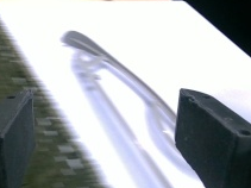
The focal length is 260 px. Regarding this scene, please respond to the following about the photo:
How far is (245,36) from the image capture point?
121.6cm

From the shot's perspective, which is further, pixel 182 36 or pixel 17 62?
pixel 182 36

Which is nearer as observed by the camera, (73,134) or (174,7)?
(73,134)

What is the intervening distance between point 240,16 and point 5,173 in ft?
4.29

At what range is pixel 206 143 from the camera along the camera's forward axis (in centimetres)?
8.8

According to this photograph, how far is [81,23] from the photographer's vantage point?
466 mm

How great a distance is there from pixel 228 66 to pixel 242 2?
730 millimetres

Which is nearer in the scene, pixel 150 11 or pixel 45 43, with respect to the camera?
pixel 45 43

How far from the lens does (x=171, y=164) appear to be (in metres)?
0.34

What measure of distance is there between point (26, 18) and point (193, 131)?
38.9 cm

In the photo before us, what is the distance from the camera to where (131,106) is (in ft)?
1.25

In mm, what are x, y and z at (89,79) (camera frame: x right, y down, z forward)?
(-53, -22, 378)

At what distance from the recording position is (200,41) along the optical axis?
62.4cm

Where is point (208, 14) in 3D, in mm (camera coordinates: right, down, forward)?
(389, -377, 1291)

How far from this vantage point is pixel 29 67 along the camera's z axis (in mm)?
177

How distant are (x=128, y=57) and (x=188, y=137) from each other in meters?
0.37

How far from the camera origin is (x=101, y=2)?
54.9 centimetres
